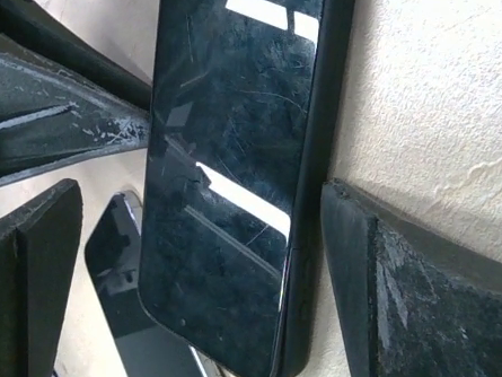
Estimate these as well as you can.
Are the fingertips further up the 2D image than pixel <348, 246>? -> yes
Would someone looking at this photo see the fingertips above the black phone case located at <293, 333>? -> yes
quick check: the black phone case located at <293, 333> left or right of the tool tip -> right
